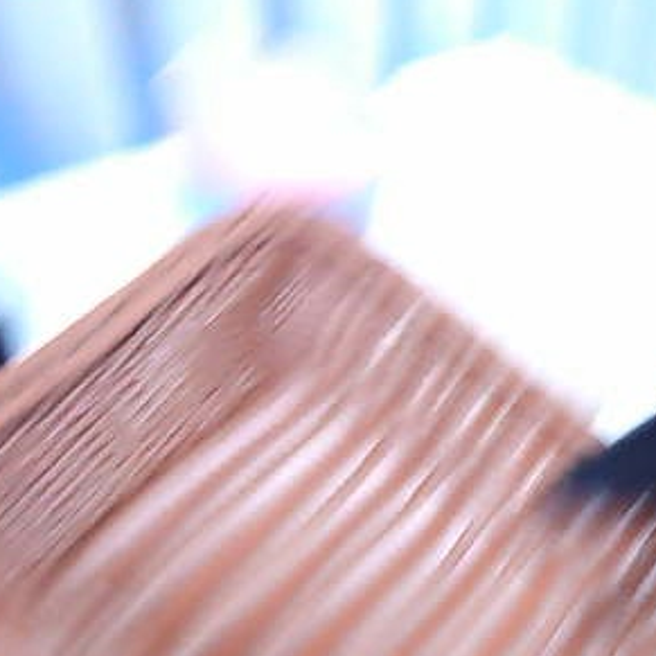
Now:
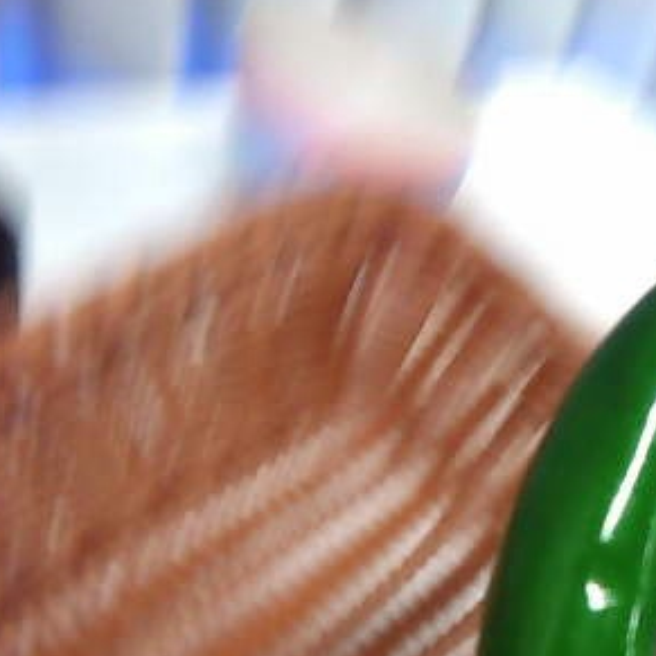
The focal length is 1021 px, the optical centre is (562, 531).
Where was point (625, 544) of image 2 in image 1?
moved
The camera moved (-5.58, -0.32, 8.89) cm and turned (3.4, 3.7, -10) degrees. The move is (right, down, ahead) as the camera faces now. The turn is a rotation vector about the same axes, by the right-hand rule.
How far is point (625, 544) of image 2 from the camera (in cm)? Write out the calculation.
Match in image 1: it moved, so can't triangulate
Depth by eye ≈ 10.9 cm
